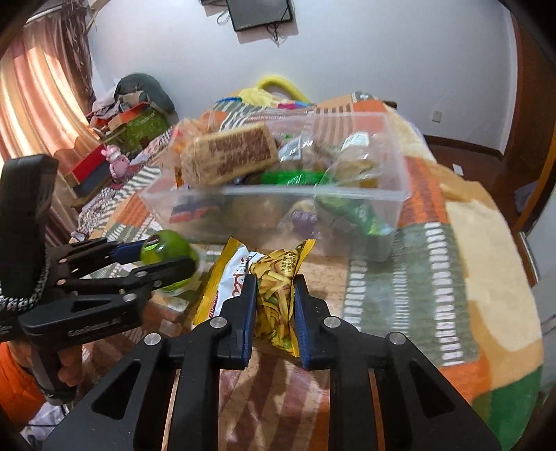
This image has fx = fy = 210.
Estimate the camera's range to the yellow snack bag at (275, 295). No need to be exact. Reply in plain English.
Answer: In camera coordinates, the yellow snack bag at (275, 295) has a depth of 0.11 meters.
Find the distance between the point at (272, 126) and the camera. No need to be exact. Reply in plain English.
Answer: From where the picture was taken, the point at (272, 126) is about 0.25 meters away.
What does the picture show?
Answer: A black gripper reaches toward a yellow and white snack bag on a patchwork-covered surface, in front of a clear bin full of items, with another black device holding a round green object on the left.
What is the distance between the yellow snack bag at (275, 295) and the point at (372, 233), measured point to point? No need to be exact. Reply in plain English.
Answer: The estimated distance from the point at (372, 233) to the yellow snack bag at (275, 295) is 0.08 meters.
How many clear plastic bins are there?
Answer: Just one.
